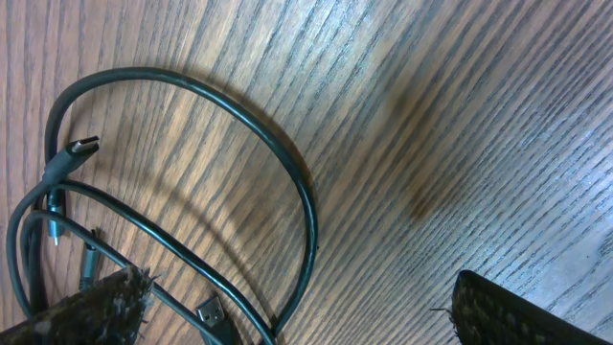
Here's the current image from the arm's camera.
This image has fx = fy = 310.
Forward gap along the gripper's pointing direction between gripper tips and the plug seen at [212, 314], in centimetres? No need to be exact.
=> The plug seen at [212, 314]: 5 centimeters.
left or right of the gripper, the plug seen at [212, 314]?
=> left
